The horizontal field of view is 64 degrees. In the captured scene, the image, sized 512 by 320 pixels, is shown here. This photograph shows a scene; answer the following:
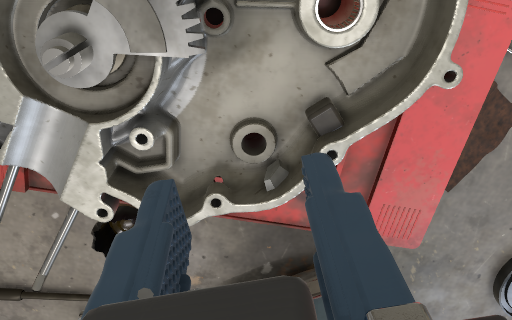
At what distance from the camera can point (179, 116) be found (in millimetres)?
293

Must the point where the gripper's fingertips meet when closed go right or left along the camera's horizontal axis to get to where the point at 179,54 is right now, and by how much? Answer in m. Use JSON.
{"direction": "left", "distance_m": 0.039}

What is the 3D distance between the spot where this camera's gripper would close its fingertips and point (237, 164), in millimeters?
153

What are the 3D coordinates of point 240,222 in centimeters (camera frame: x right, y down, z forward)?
(-2.3, 9.4, 62.0)

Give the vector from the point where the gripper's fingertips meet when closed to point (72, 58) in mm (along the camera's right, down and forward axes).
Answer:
(-89, -66, 52)

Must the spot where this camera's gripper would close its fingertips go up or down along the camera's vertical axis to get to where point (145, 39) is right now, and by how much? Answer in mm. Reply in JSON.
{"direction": "up", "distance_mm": 80}

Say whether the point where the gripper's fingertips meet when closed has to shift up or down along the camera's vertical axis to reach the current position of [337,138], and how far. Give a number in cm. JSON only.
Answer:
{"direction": "up", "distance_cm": 2.8}

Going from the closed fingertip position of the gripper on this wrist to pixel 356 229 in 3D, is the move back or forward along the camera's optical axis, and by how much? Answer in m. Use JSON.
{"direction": "back", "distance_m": 0.050}

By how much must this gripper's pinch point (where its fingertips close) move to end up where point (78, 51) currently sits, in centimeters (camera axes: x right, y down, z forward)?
(-9.4, -7.5, 7.2)

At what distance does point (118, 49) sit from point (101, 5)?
0.024m

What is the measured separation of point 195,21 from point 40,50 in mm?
88

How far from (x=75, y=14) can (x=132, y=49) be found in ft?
0.111

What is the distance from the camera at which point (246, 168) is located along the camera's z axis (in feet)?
1.019

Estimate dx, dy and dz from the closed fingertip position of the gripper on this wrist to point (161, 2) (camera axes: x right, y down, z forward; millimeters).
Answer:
(-46, -99, 63)

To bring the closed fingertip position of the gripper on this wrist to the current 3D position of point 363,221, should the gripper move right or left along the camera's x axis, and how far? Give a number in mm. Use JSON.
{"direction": "right", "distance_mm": 33}

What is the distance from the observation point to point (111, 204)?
286 mm

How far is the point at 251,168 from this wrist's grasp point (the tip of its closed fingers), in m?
0.153

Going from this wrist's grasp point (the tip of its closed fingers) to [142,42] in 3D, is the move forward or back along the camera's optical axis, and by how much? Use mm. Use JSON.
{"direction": "forward", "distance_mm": 69}

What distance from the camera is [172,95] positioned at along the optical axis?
28.5 cm

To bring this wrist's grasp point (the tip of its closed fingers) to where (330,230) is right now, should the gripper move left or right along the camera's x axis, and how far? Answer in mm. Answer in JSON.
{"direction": "right", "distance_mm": 25}
